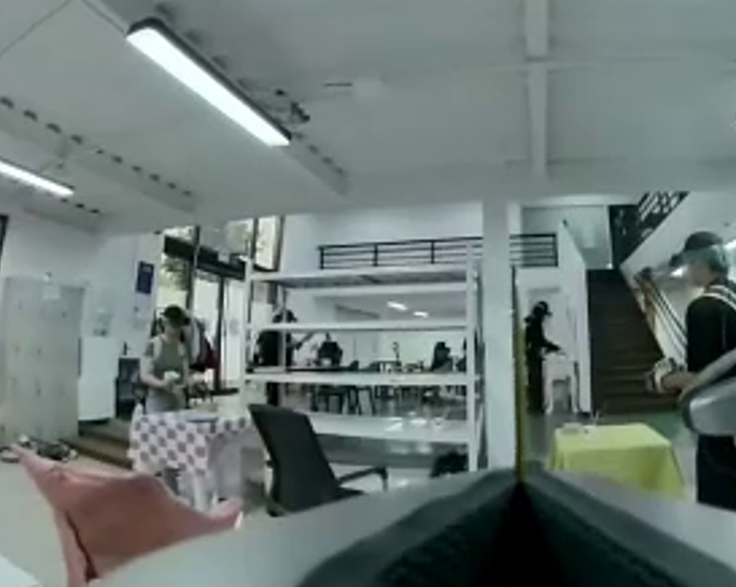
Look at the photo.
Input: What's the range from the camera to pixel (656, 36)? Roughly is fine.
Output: 157 centimetres.
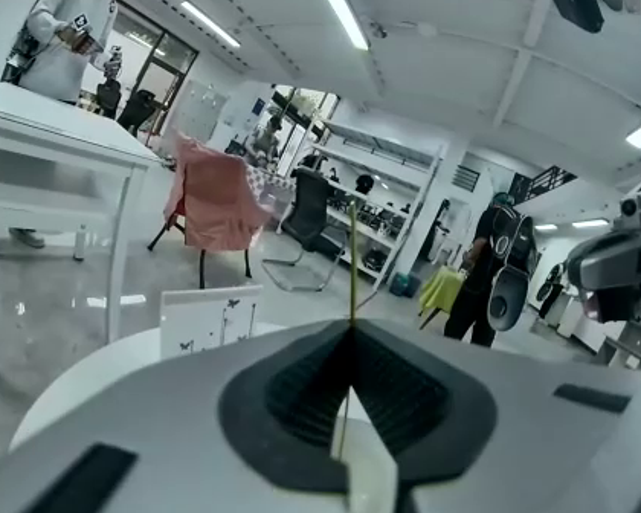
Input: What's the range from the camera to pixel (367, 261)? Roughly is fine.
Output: 295 centimetres.
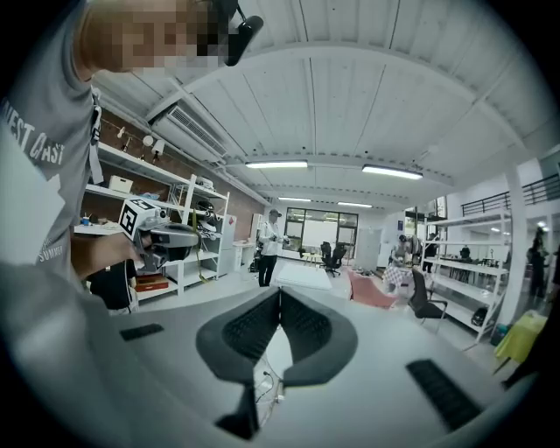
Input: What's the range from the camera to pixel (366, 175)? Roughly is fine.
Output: 273 centimetres.
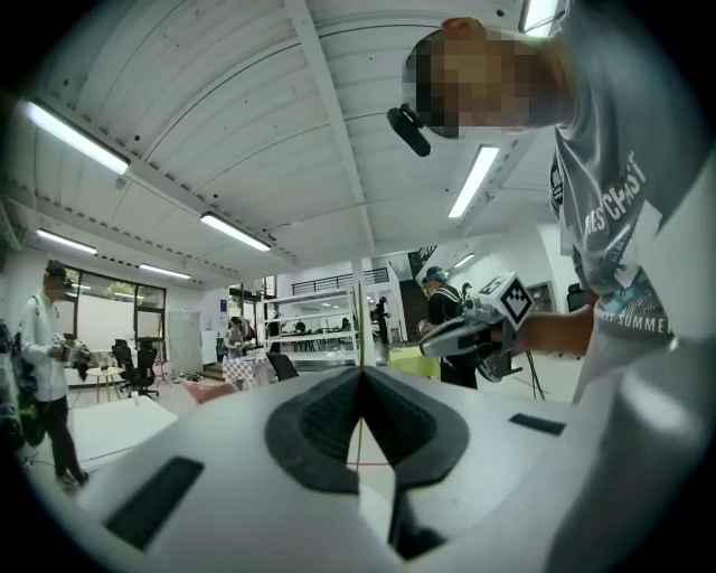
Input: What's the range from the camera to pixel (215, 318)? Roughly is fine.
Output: 441 centimetres.
